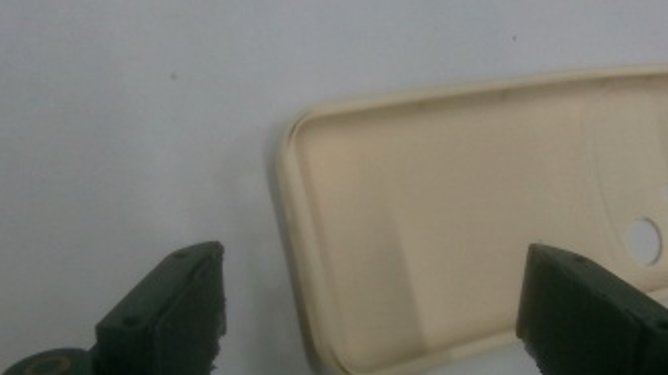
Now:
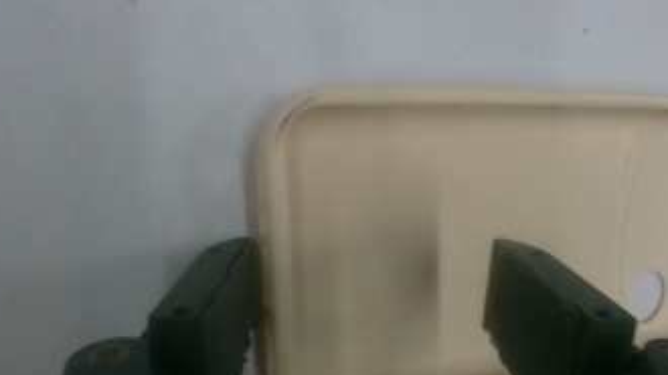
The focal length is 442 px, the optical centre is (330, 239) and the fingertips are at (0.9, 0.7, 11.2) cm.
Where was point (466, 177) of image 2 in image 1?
[446, 164]
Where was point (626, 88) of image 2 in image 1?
[562, 71]
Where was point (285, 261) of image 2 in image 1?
[313, 246]
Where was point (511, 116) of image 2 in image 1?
[470, 108]
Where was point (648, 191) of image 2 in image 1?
[611, 150]
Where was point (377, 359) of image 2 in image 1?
[411, 323]
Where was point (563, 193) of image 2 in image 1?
[534, 164]
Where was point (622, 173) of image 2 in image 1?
[581, 139]
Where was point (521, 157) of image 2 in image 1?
[487, 140]
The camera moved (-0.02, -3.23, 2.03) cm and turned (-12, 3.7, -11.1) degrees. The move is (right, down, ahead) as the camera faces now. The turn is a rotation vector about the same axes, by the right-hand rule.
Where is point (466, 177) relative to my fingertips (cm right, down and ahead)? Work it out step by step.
In image 1: (446, 164)
Lens distortion: small
With the camera's turn undone = (446, 164) rotated by (12, -3.7, 11.1) degrees = (443, 89)
Disparity in y = 89 - 177 = -88 px
Pixels from centre = 89 - 239 = -150 px
Depth = (focal length * move down - pixels from centre * move ahead) / disparity = (442 * (-3.23) - (-150) * 2.03) / (-88) = (-1427.66 - (-304.5)) / (-88) = -1123.16 / (-88) = 12.8 cm
Right of the camera = (x - centre x) * depth / focal length = (466 - 330) * 12.8 / 442 = 3.9 cm
Down from the camera = (y - centre y) * depth / focal length = (177 - 239) * 12.8 / 442 = -1.8 cm
From the fingertips = (right, down, depth) - fingertips = (3.9, -1.8, 12.8) - (0.9, 0.7, 11.2) = (3.0, -2.5, 1.6) cm
Between the fingers? no
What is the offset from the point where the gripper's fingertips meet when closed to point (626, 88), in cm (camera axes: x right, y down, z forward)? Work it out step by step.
In image 1: (562, 71)
Lens distortion: small
With the camera's turn undone = (562, 71) rotated by (12, -3.7, 11.1) degrees = (585, 14)
Disparity in y = 14 - 88 = -74 px
Pixels from centre = 14 - 239 = -225 px
Depth = (focal length * move down - pixels from centre * move ahead) / disparity = (442 * (-3.23) - (-225) * 2.03) / (-74) = (-1427.66 - (-456.75)) / (-74) = -970.91 / (-74) = 13.1 cm
Right of the camera = (x - centre x) * depth / focal length = (626 - 330) * 13.1 / 442 = 8.8 cm
Down from the camera = (y - centre y) * depth / focal length = (88 - 239) * 13.1 / 442 = -4.5 cm
From the fingertips = (right, down, depth) - fingertips = (8.8, -4.5, 13.1) - (0.9, 0.7, 11.2) = (7.9, -5.2, 1.9) cm
Between the fingers? no
